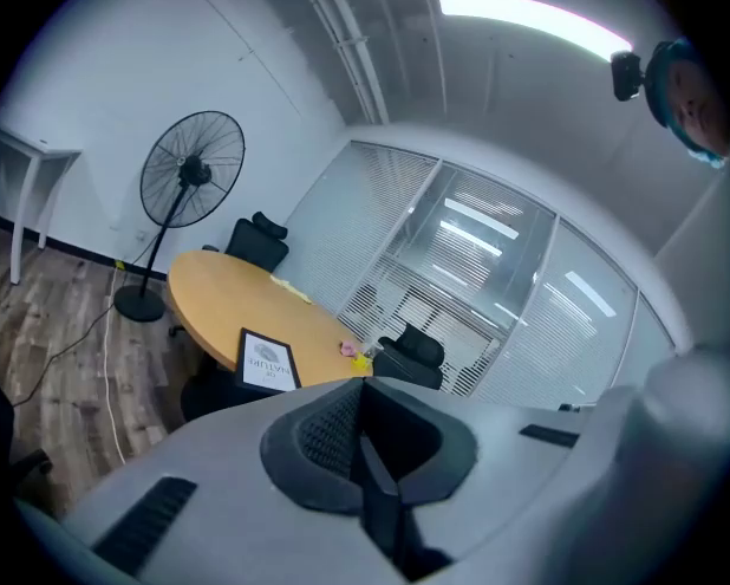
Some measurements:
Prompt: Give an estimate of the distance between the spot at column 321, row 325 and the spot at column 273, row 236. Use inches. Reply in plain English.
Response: 41.5 inches

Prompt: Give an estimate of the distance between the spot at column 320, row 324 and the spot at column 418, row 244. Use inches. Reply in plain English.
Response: 35.6 inches

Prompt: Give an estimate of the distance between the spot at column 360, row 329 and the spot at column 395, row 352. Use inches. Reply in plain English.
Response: 16.4 inches

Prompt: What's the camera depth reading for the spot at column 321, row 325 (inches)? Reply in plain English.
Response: The camera is 35.6 inches from the spot at column 321, row 325.

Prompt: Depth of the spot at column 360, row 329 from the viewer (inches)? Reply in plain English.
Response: Estimated at 50.8 inches.

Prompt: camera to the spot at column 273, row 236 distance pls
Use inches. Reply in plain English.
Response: 57.3 inches from the camera.

